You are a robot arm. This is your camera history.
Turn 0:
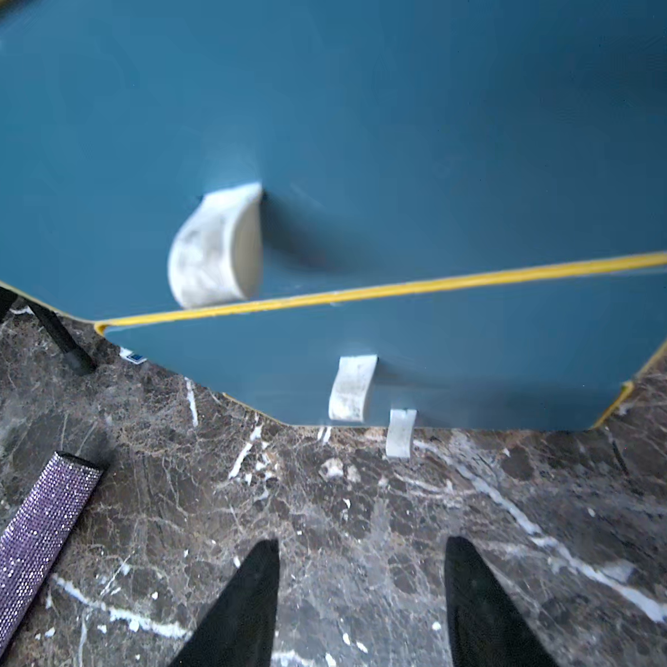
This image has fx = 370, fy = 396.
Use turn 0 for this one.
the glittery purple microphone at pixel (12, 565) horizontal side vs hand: left
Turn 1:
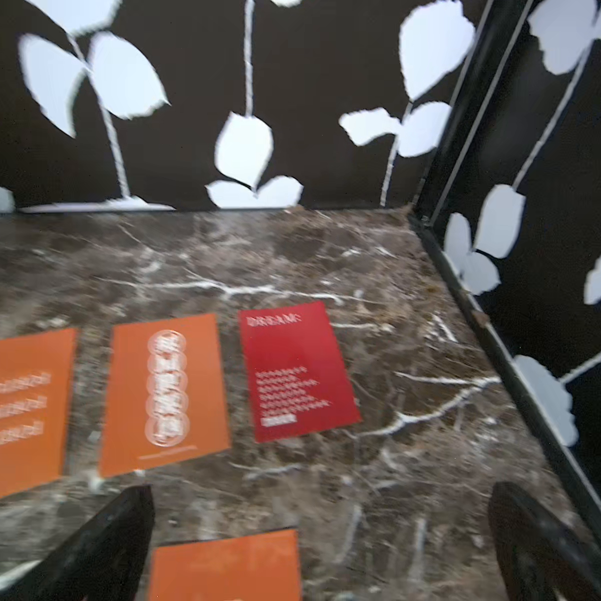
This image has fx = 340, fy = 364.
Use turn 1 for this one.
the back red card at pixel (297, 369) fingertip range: 9.8 inches
